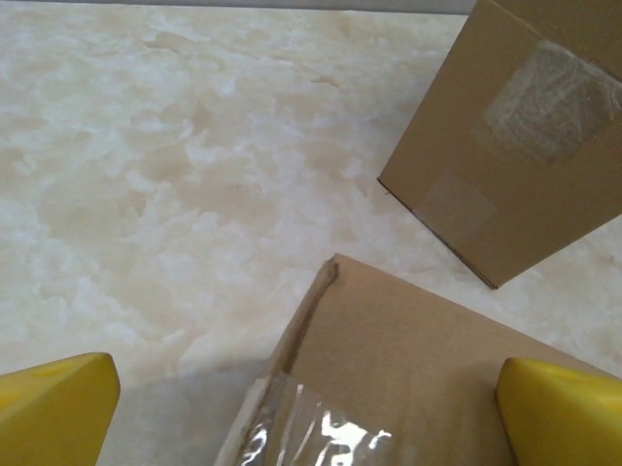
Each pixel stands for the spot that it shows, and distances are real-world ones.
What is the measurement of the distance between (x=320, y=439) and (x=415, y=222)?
25.9 centimetres

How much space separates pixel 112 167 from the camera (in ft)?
0.953

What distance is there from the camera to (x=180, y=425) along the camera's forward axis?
22.2 cm

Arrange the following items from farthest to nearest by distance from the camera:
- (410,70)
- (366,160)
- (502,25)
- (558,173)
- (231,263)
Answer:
(410,70) > (366,160) > (231,263) > (558,173) > (502,25)

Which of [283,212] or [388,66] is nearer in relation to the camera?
[283,212]

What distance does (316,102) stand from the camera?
0.362 metres

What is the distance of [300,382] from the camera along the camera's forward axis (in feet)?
0.290

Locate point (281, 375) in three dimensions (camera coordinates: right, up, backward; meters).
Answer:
(-0.005, -0.032, -0.089)

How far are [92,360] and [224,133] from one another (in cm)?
26.6

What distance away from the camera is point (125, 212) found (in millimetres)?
276

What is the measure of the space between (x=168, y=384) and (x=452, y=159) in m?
0.233

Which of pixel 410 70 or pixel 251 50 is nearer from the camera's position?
pixel 251 50

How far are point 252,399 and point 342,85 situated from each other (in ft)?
1.154

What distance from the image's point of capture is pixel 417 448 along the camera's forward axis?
85mm

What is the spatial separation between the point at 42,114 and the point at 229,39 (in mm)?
185

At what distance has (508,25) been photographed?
0.186 m

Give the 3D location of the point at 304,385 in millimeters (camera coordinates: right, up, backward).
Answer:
(0, -35, -88)

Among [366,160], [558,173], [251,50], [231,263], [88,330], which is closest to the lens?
[558,173]

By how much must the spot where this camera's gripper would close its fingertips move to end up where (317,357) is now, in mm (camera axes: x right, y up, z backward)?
(2, 4, 0)

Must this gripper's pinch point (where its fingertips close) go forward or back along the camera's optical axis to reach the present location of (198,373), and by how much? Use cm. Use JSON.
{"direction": "forward", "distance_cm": 14.3}

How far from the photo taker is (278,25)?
1.324ft

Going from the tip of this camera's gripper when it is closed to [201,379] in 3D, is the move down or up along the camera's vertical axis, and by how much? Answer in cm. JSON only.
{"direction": "down", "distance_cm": 5.4}

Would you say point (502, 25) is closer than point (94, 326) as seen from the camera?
Yes

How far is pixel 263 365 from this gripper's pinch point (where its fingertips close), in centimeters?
16.1

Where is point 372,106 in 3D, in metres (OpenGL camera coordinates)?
(0.067, 0.127, -0.373)

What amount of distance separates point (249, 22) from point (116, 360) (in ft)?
1.139

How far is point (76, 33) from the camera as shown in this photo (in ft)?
1.134
